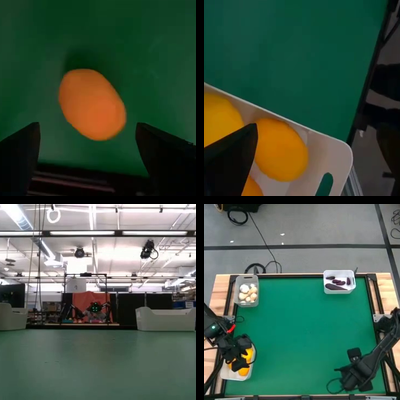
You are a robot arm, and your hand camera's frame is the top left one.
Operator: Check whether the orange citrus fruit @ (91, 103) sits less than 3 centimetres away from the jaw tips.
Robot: nope
